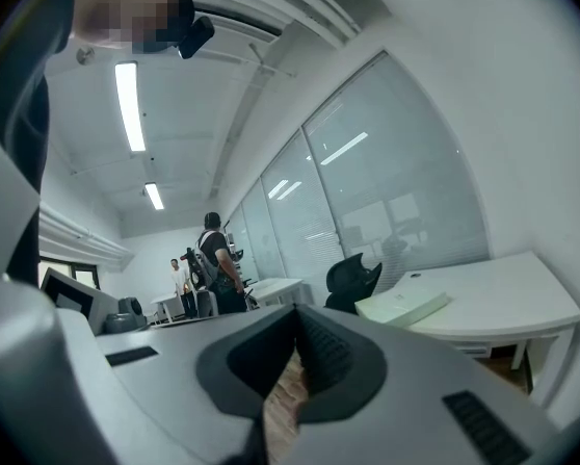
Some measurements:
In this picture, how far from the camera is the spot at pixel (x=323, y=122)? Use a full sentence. The spot at pixel (x=323, y=122) has a depth from the camera of 1264 millimeters.
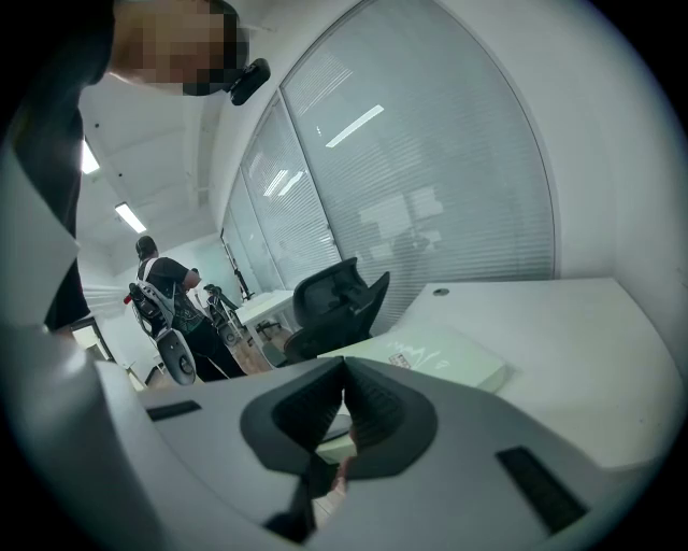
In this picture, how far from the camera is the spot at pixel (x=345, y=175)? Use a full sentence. The spot at pixel (x=345, y=175) has a depth from the camera of 792 millimeters.
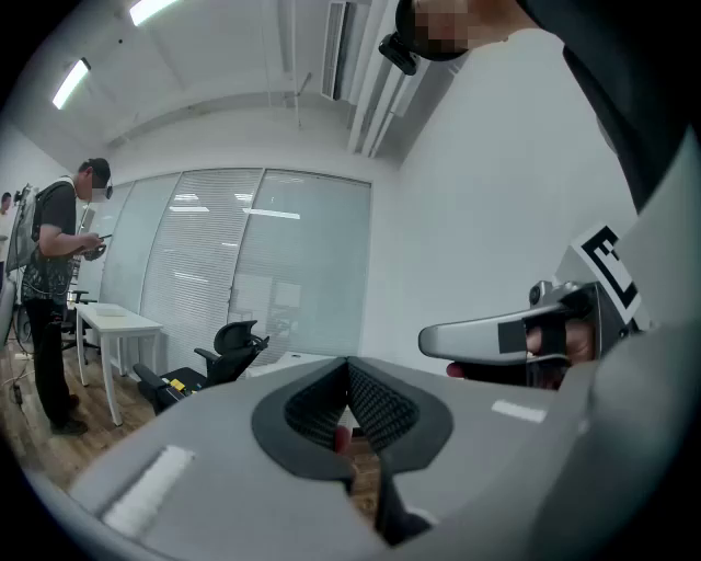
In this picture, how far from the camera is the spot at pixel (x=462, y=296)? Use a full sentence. The spot at pixel (x=462, y=296) has a depth from the camera of 732 millimeters.
